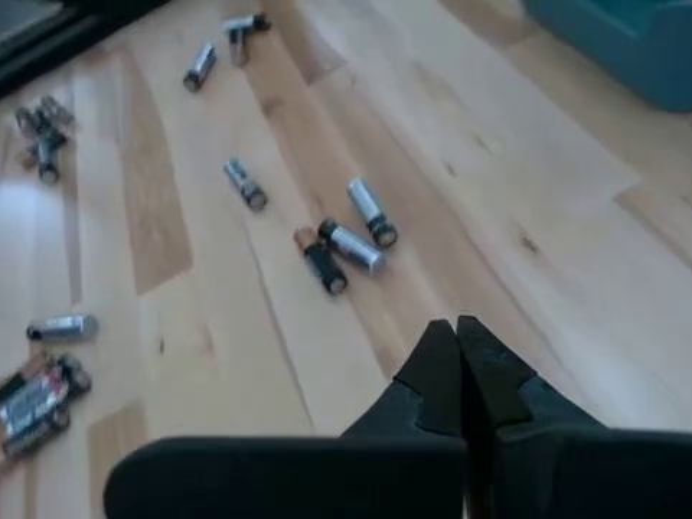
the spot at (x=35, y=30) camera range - 619 millimetres
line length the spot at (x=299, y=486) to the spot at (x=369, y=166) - 300 millimetres
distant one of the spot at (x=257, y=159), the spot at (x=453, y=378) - The spot at (x=257, y=159)
